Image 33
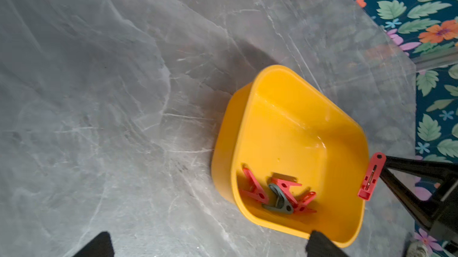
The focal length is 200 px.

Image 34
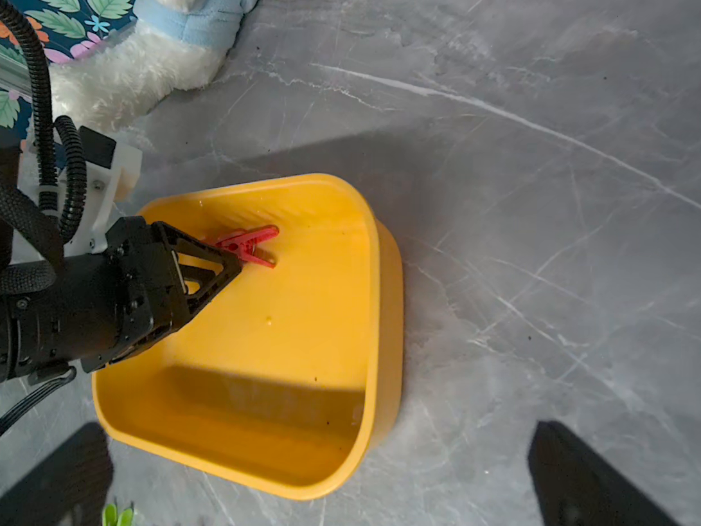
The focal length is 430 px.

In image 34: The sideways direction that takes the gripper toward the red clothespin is left.
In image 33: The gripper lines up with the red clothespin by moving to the right.
